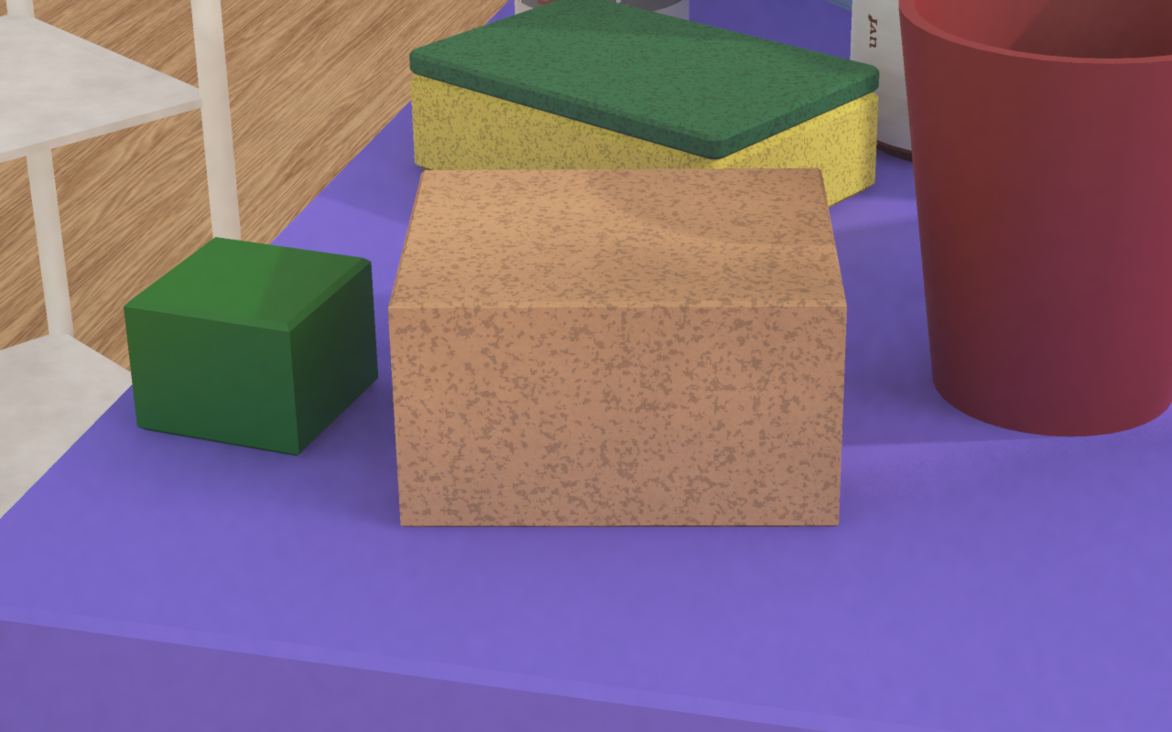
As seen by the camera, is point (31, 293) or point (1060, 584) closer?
point (1060, 584)

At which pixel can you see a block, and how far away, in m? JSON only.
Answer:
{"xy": [253, 344], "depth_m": 0.458}

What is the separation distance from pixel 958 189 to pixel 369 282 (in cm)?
12.4

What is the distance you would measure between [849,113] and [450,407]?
0.186 meters

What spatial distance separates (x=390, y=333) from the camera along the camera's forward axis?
42.2cm

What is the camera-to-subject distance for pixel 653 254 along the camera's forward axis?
17.25 inches

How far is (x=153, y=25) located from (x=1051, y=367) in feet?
7.819

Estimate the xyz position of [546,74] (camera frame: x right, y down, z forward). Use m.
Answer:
(-0.010, -0.073, 0.579)

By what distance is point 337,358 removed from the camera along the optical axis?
47.6 cm

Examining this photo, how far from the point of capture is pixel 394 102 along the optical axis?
247.0cm

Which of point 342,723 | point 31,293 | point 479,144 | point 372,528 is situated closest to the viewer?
point 342,723

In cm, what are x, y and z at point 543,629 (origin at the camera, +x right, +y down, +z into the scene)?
(-0.8, 4.7, 40.7)

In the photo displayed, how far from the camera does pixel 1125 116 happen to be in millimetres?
430

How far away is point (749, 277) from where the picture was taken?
428 mm

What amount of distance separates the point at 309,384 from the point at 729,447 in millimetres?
90

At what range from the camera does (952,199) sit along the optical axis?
1.494 feet

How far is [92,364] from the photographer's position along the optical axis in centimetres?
188.0

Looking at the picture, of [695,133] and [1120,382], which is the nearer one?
[1120,382]

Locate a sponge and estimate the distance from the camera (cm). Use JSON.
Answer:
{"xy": [639, 98], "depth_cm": 56.2}
